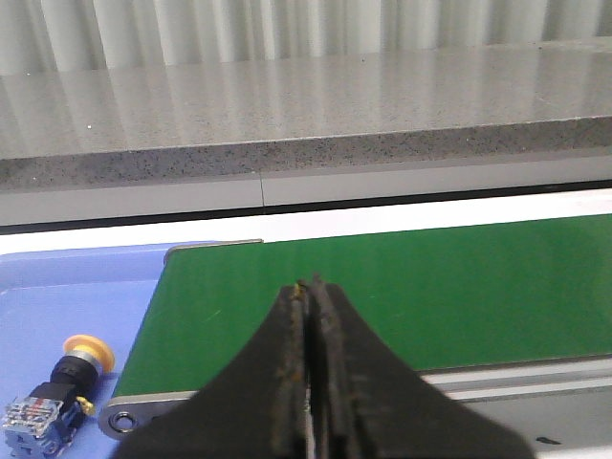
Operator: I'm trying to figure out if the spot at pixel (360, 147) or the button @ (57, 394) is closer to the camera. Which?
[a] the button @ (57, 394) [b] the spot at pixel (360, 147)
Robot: a
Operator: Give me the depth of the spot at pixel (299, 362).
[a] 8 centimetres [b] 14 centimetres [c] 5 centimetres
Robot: a
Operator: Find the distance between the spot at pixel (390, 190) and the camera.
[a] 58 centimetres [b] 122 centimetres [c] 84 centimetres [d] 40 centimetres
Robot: a
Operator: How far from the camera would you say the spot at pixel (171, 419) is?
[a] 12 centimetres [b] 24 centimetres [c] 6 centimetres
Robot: c
